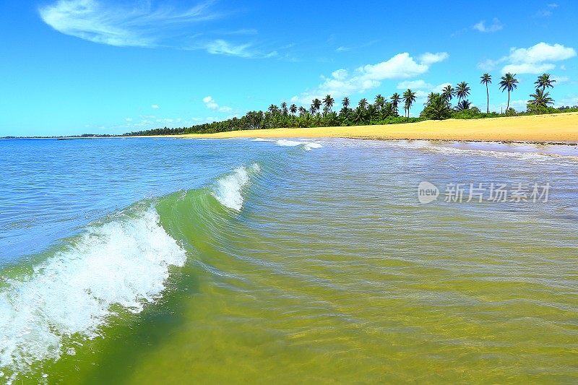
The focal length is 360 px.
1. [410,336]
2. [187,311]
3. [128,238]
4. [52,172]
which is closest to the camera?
[410,336]

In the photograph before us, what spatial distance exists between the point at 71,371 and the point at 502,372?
140 inches

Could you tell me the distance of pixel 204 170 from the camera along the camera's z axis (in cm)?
2000

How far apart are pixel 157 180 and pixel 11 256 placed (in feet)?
35.3

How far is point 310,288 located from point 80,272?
290cm

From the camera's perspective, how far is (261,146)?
153 feet

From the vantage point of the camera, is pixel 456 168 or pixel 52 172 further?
pixel 52 172

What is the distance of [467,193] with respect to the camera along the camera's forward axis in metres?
10.6

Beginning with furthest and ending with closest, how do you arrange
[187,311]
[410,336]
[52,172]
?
[52,172] > [187,311] > [410,336]

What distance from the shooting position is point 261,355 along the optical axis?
3.24m

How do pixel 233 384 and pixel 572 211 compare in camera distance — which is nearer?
pixel 233 384

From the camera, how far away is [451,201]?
9570 millimetres

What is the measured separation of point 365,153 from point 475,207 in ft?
63.5

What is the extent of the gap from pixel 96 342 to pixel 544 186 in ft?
42.3

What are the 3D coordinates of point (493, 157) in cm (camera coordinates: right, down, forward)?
(1230, -208, 2164)

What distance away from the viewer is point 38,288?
3969mm

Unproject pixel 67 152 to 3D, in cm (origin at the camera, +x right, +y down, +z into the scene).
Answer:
(-3437, -628, 5594)

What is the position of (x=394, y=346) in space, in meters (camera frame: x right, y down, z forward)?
(0.96, 1.41, 3.31)

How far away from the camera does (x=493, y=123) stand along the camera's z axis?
179 feet

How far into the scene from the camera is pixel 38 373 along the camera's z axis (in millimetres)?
2916

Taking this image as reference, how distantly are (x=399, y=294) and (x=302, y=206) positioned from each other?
5535mm

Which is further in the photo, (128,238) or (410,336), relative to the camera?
(128,238)

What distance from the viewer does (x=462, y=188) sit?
11.6m
